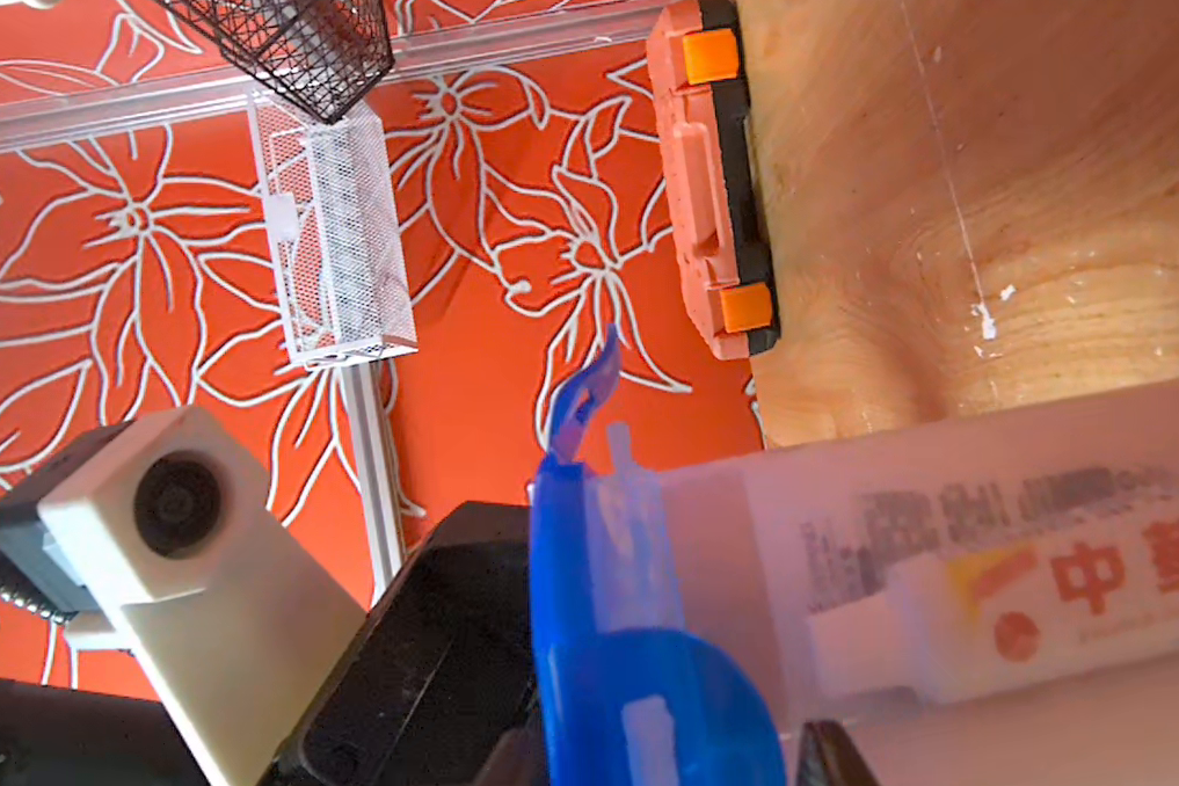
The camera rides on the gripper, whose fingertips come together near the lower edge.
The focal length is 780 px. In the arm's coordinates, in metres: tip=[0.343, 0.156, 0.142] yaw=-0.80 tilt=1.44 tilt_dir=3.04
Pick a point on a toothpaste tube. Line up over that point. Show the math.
Toothpaste tube: at (1154, 576)
Where the gripper would land: (680, 770)
Offset right in the picture ~ -0.011 m (measured in the arm's xy plane; from this camera angle, the point appears right of the landing spot)
Offset up in the picture ~ -0.004 m
Picture right, in the arm's axes = (cos(yaw), sin(yaw)) = (cos(-0.80), sin(-0.80)) = (0.697, -0.717)
Picture up, in the arm's axes = (-sin(yaw), cos(yaw)) = (0.717, 0.697)
Move = offset right * picture right + offset up * picture up = -0.011 * (0.697, -0.717) + (-0.004) * (0.717, 0.697) = (-0.011, 0.005) m
New position = tip + move = (0.343, 0.156) + (-0.011, 0.005) = (0.332, 0.161) m
Distance to move = sqrt((-0.011)**2 + 0.005**2) = 0.012 m
Lined up before the move (within 0.02 m)? 0.012 < 0.02, so yes
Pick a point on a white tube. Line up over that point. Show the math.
White tube: at (1154, 756)
Where the gripper would land: (680, 770)
Offset right in the picture ~ 0.009 m
Offset up in the picture ~ -0.006 m
Picture right, in the arm's axes = (cos(yaw), sin(yaw)) = (cos(-0.80), sin(-0.80)) = (0.697, -0.717)
Picture up, in the arm's axes = (-sin(yaw), cos(yaw)) = (0.717, 0.697)
Move = offset right * picture right + offset up * picture up = 0.009 * (0.697, -0.717) + (-0.006) * (0.717, 0.697) = (0.002, -0.011) m
New position = tip + move = (0.343, 0.156) + (0.002, -0.011) = (0.345, 0.145) m
Distance to move = sqrt(0.002**2 + (-0.011)**2) = 0.011 m
Lined up before the move (within 0.02 m)? 0.011 < 0.02, so yes
